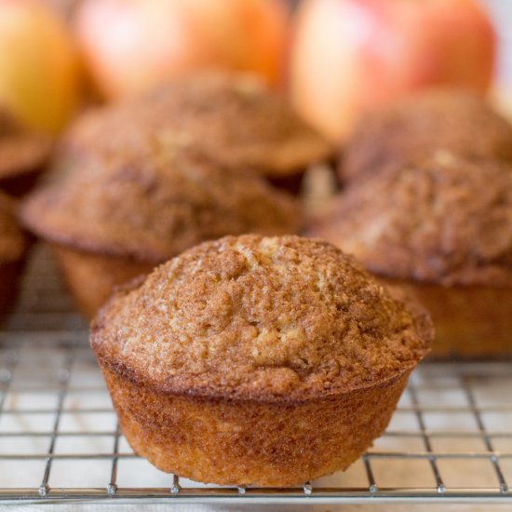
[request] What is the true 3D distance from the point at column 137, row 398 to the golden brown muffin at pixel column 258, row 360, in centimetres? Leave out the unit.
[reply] 3
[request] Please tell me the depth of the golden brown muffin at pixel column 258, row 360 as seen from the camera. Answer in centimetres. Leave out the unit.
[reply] 26
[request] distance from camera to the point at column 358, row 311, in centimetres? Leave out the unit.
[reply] 27
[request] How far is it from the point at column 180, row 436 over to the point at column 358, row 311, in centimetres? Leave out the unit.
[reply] 5
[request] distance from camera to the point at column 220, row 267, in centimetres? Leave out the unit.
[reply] 27
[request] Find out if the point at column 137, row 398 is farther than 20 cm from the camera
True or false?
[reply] true
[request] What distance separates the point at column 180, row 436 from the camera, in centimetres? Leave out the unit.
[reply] 26
